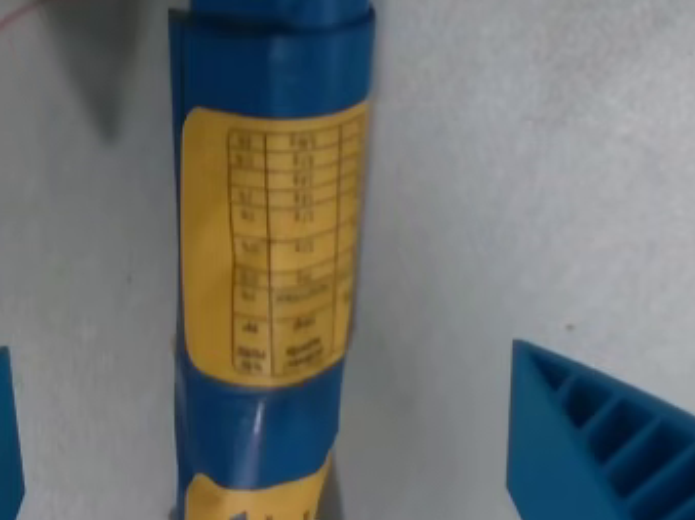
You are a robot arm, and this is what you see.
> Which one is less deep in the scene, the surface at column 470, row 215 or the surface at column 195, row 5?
the surface at column 195, row 5
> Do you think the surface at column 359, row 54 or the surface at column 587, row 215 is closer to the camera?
the surface at column 359, row 54
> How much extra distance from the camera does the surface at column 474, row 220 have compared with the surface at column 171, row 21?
3.3 cm
